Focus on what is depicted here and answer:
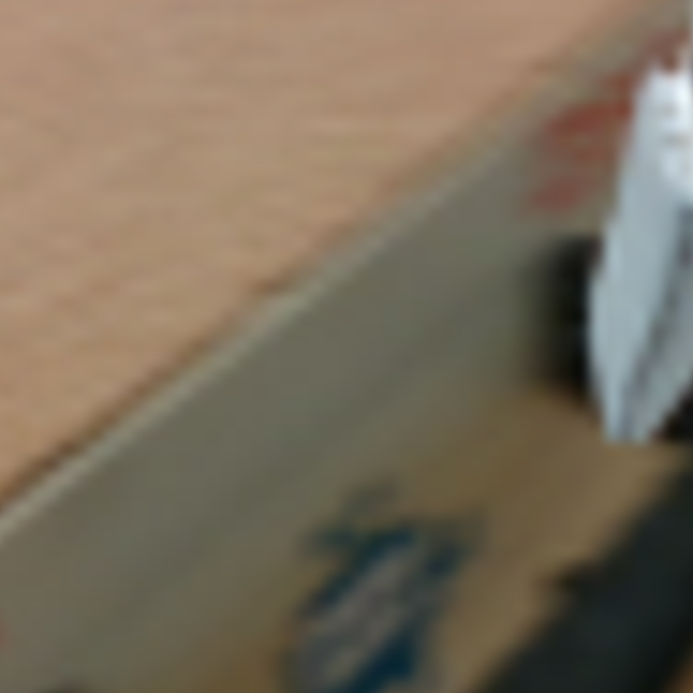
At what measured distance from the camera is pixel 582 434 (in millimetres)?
411

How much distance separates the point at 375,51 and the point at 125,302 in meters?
0.117

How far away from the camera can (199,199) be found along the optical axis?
1.114 feet

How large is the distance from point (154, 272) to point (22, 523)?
0.071 meters

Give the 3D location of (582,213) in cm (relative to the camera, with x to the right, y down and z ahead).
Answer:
(5.9, -3.3, 39.2)

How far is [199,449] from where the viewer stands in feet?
0.976

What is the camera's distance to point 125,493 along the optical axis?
0.931 ft

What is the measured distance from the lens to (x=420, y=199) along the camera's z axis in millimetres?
341

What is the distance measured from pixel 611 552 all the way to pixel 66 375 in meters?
0.114

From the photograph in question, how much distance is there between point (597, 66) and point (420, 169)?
0.070 m

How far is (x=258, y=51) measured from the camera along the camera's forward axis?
40.0cm

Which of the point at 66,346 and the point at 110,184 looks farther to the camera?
the point at 110,184

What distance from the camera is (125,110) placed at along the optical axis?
0.380 m

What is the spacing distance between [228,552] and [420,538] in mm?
68

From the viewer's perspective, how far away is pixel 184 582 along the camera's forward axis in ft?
1.002

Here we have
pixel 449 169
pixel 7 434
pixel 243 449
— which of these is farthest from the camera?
pixel 449 169

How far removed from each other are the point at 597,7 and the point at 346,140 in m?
0.083

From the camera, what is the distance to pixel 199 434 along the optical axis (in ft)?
0.972

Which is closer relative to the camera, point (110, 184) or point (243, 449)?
point (243, 449)

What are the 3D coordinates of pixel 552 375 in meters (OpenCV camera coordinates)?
(0.052, 0.007, 0.390)

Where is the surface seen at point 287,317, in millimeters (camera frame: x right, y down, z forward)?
(-12, -6, 310)

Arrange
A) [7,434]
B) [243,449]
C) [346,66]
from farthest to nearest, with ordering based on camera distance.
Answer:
[346,66], [243,449], [7,434]
